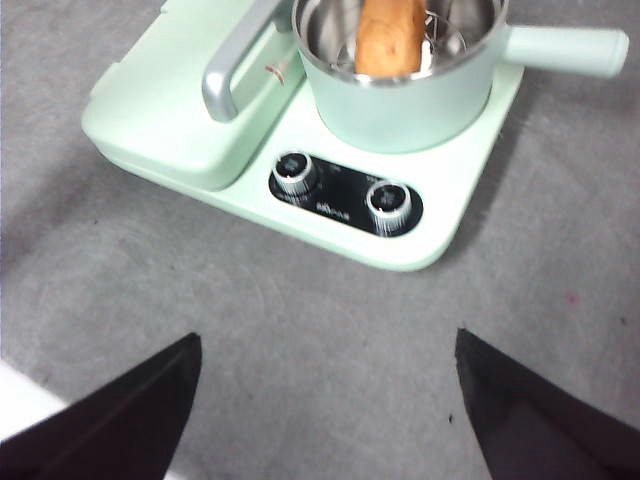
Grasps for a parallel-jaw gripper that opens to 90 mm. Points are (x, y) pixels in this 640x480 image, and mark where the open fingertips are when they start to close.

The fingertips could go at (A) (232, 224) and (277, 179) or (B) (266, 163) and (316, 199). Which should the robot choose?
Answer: B

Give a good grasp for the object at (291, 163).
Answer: [[274, 199], [317, 155]]

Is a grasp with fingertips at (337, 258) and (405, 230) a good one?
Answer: No

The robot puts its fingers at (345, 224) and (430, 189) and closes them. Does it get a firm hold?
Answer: Yes

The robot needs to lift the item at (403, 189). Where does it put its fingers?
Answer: [[354, 213], [425, 203]]

